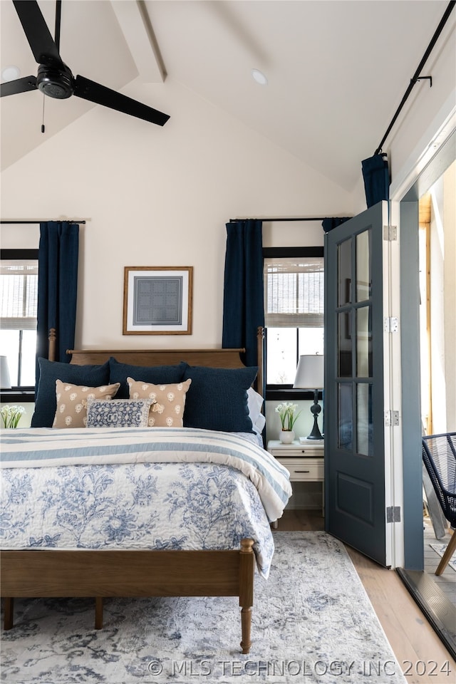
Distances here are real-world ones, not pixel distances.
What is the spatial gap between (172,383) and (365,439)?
1.43 meters

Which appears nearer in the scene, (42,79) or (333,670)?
(333,670)

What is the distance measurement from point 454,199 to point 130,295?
2.82 m

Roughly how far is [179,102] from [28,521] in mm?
3753

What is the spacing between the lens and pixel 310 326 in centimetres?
422

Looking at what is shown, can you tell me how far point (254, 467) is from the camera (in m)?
2.21

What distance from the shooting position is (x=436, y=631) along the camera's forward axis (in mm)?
2137

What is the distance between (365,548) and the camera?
306 centimetres

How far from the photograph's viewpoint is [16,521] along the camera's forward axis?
2059 millimetres

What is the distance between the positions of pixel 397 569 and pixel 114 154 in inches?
156

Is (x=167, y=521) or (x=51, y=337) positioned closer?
(x=167, y=521)

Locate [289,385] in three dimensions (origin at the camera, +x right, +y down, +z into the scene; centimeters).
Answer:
(54, 39, 429)

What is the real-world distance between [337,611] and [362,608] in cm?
13

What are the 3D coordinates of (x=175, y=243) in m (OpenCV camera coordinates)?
(-0.47, -0.88, 4.33)

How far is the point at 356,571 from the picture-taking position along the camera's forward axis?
2.84 meters

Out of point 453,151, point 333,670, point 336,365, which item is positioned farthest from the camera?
point 336,365

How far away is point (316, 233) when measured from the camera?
14.0 ft

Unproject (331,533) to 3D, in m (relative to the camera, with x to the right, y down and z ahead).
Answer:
(0.73, 1.36, 3.45)

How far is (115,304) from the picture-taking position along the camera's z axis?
14.2 ft

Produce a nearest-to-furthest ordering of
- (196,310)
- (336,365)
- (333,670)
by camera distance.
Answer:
(333,670), (336,365), (196,310)

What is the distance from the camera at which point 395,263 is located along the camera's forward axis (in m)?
3.01

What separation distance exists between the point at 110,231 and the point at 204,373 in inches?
66.4

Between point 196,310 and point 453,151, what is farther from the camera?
point 196,310
